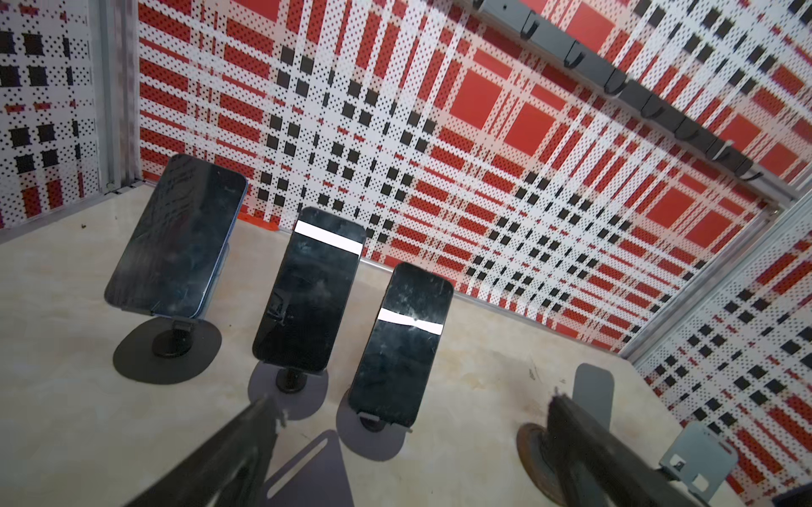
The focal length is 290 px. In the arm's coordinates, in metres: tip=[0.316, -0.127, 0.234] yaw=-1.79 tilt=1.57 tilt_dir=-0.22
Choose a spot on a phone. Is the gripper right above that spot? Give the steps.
Phone: at (393, 372)
Spot straight below the gripper: below the image
Offset right in the image ≈ 0.046 m
Offset up in the image ≈ 0.144 m
Image right, in the arm's axes = (cos(yaw), sin(yaw)) = (cos(-1.79), sin(-1.79)) = (-0.217, -0.976)
Image up, in the arm's axes = (-sin(yaw), cos(yaw)) = (0.976, -0.217)
Move = offset right · image right + offset up · image up = 0.046 · (-0.217, -0.976) + 0.144 · (0.976, -0.217) = (0.131, -0.076) m
New position = tip + move = (0.316, -0.127) + (0.131, -0.076) = (0.447, -0.203) m
Length of the move = √(0.131² + (-0.076)²) = 0.151 m
Lined up (within 0.02 m)? 0.151 ≥ 0.02, so no
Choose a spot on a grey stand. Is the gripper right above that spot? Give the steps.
Grey stand: at (297, 389)
Spot straight below the gripper: below the image
Offset right in the image ≈ -0.037 m
Offset up in the image ≈ 0.160 m
Image right, in the arm's axes = (cos(yaw), sin(yaw)) = (cos(-1.79), sin(-1.79)) = (-0.217, -0.976)
Image up, in the arm's axes = (-sin(yaw), cos(yaw)) = (0.976, -0.217)
Move = offset right · image right + offset up · image up = -0.037 · (-0.217, -0.976) + 0.160 · (0.976, -0.217) = (0.164, 0.001) m
New position = tip + move = (0.316, -0.127) + (0.164, 0.001) = (0.480, -0.126) m
Length of the move = √(0.164² + 0.001²) = 0.164 m
Lined up (within 0.02 m)? 0.164 ≥ 0.02, so no
